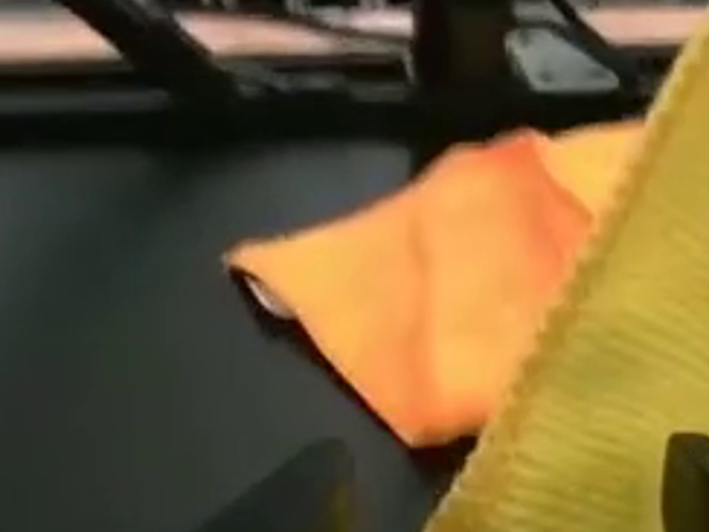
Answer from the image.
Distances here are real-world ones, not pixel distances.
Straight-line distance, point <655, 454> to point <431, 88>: 16.3 inches.
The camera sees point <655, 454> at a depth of 4.3 inches.
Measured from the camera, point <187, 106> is 19.8 inches away.
